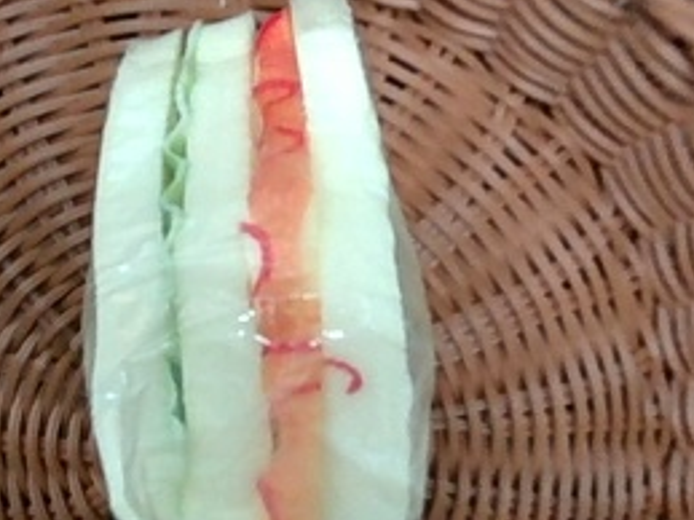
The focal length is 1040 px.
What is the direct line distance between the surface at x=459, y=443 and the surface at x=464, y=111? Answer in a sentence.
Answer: Measured point to point, the surface at x=459, y=443 and the surface at x=464, y=111 are 0.076 metres apart.
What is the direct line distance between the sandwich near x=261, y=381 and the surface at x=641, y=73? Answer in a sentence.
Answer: Measured point to point, the sandwich near x=261, y=381 and the surface at x=641, y=73 are 0.107 metres apart.
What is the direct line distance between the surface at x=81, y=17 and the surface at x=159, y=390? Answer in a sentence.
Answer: Measured point to point, the surface at x=81, y=17 and the surface at x=159, y=390 are 0.113 metres apart.
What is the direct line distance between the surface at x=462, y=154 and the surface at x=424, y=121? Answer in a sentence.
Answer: Measured point to point, the surface at x=462, y=154 and the surface at x=424, y=121 are 0.011 metres apart.
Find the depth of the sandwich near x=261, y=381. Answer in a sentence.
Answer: The distance between the lens and the sandwich near x=261, y=381 is 0.150 metres.
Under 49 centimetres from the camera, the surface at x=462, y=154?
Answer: yes
